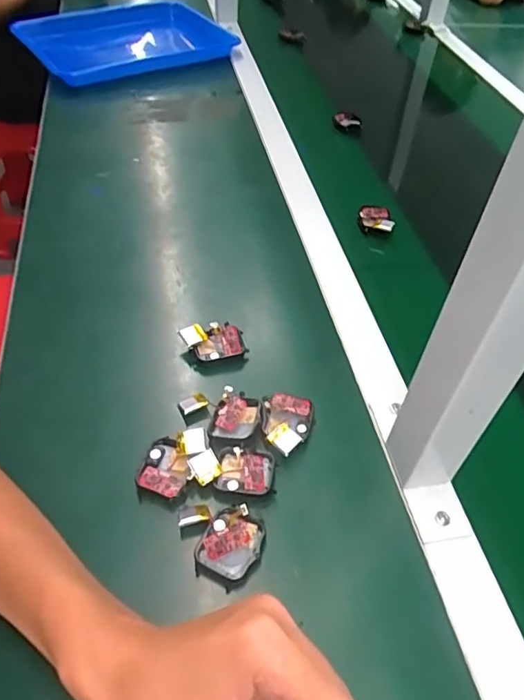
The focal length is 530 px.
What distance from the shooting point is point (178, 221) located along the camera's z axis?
59.8 centimetres

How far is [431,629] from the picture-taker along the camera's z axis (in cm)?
33.4

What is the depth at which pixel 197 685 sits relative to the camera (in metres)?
0.24

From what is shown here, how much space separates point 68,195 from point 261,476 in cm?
40.9

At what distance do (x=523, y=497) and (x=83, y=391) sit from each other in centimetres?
35.1

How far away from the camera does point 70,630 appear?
10.83 inches

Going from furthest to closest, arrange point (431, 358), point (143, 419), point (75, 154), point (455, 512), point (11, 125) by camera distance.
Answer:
point (11, 125) > point (75, 154) > point (143, 419) > point (455, 512) > point (431, 358)

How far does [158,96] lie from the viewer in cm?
79.2

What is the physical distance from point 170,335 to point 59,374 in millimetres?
100

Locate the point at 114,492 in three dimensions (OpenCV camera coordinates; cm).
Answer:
(-10.6, 10.1, 38.3)

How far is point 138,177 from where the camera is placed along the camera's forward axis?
25.60 inches

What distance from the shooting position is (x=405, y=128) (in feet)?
4.03

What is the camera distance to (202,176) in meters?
0.63

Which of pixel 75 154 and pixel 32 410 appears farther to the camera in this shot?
pixel 75 154

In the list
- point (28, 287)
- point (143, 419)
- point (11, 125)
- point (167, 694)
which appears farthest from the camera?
point (11, 125)

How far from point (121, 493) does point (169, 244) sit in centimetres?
29.0

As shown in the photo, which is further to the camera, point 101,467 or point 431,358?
point 101,467

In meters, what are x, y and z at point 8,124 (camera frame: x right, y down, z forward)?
(-0.618, -0.550, 1.283)

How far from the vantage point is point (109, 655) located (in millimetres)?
265

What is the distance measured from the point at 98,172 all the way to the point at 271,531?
1.586ft

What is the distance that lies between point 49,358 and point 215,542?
0.22m

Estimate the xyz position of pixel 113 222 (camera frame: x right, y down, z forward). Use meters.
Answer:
(-0.165, -0.142, 0.587)
